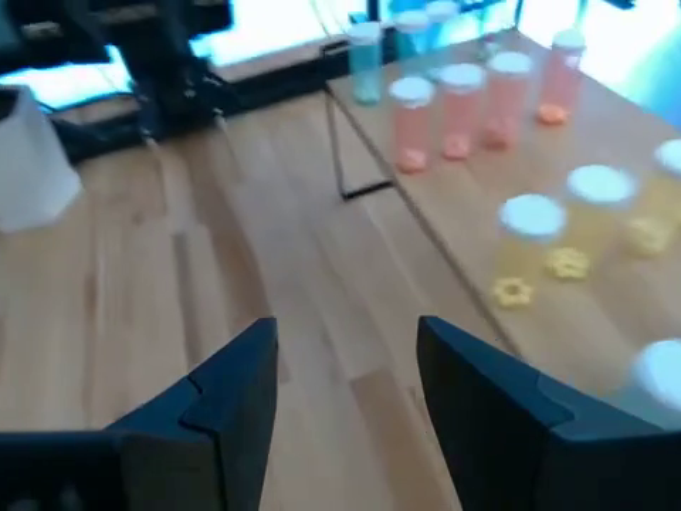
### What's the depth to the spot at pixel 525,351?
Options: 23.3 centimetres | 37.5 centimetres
23.3 centimetres

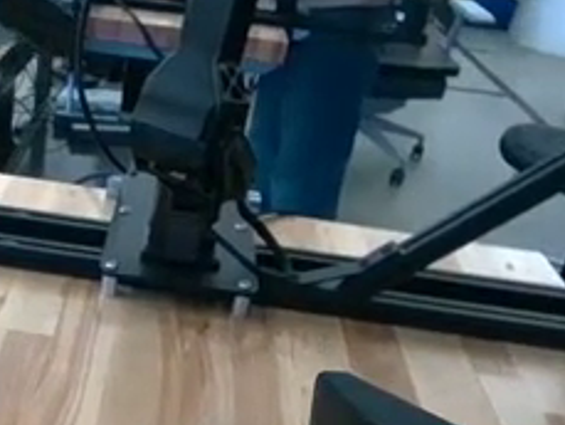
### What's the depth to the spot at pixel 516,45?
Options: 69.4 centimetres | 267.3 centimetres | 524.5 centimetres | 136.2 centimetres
524.5 centimetres

